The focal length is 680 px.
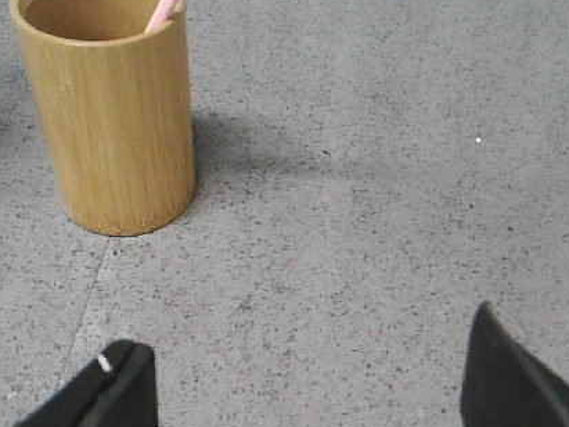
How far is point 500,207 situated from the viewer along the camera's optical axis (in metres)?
0.427

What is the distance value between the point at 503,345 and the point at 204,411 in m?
0.248

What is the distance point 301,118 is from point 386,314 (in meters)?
0.169

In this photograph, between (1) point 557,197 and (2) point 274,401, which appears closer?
(2) point 274,401

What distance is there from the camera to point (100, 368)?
10.1 cm

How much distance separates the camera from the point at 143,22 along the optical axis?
0.372 m

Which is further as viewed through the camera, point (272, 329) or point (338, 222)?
point (338, 222)

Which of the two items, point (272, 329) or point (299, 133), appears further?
point (299, 133)

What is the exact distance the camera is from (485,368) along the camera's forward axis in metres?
0.103

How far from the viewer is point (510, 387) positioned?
9.4 cm

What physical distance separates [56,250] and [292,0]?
1.030ft

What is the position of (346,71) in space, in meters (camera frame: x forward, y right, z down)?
(0.520, 0.048, -0.109)

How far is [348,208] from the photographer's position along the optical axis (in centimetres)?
42.2

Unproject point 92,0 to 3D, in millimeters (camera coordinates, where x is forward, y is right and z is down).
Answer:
(365, -103, -114)

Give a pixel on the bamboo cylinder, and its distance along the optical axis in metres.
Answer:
(111, 101), 0.327 metres

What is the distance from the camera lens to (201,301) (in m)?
0.372

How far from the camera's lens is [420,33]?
0.558 metres

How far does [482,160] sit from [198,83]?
21.0 cm
